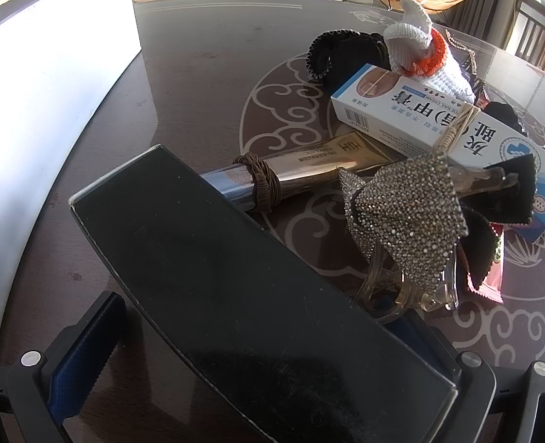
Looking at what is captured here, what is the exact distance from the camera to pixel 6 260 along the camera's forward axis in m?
0.102

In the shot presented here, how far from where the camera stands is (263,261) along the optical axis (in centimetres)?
7.6

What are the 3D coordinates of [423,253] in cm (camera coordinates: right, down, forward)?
(4.7, 1.0, 8.5)

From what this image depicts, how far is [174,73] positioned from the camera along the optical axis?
217mm

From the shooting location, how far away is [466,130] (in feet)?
0.404

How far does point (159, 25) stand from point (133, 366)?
0.365 meters

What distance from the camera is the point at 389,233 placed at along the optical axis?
93 mm

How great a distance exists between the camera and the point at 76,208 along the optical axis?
0.259 ft

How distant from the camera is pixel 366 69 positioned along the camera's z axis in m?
0.166

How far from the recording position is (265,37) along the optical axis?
266 mm

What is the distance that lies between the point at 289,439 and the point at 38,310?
125 mm

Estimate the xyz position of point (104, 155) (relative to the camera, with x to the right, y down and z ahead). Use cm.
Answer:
(-10.3, -4.0, 16.0)

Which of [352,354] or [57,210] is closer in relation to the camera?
[352,354]

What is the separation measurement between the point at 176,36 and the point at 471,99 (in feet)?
0.941

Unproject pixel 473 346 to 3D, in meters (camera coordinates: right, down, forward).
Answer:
(0.094, 0.058, 0.108)

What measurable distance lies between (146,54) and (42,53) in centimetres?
15.0

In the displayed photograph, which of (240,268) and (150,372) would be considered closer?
(240,268)

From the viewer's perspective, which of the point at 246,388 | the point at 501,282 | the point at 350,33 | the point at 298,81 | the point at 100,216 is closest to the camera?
the point at 246,388

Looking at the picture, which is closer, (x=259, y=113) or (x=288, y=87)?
(x=259, y=113)

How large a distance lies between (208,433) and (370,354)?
6.9cm

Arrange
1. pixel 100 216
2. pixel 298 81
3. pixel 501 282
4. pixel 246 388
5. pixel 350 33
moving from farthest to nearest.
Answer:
pixel 298 81, pixel 350 33, pixel 501 282, pixel 100 216, pixel 246 388

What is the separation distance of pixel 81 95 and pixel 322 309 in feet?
0.655

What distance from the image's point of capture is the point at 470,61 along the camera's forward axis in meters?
0.242
